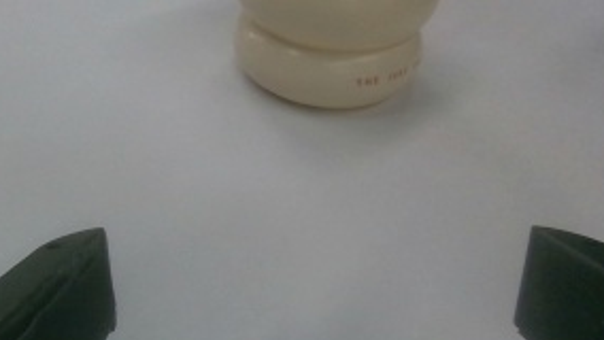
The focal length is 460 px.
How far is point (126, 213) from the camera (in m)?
0.187
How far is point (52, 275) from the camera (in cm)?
7.4
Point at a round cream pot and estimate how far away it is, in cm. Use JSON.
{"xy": [334, 79], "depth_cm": 22.1}
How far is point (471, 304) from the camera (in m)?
0.167
